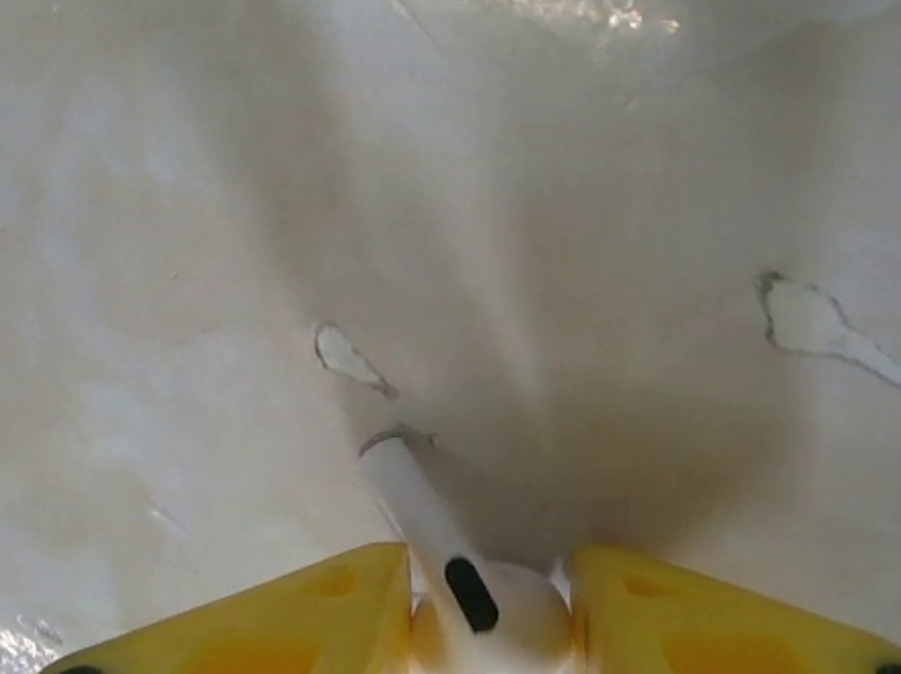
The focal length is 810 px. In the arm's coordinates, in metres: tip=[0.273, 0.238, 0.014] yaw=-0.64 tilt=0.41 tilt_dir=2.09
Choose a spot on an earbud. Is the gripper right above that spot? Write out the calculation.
Earbud: pixel (496, 640)
Spot straight below the gripper: (493, 583)
Gap right in the picture: about 0.003 m
Gap up in the picture: about -0.002 m
Picture right, in the arm's axes = (cos(yaw), sin(yaw)) = (cos(-0.64), sin(-0.64)) = (0.802, -0.597)
Picture up, in the arm's axes = (-sin(yaw), cos(yaw)) = (0.597, 0.802)
Move = gap right * picture right + gap up * picture up = 0.003 * (0.802, -0.597) + (-0.002) * (0.597, 0.802) = (0.001, -0.003) m
New position = tip + move = (0.273, 0.238) + (0.001, -0.003) = (0.274, 0.235) m
Distance to move = sqrt(0.001^2 + (-0.003)^2) = 0.003 m
Lined up (within 0.02 m)? 0.003 < 0.02, so yes
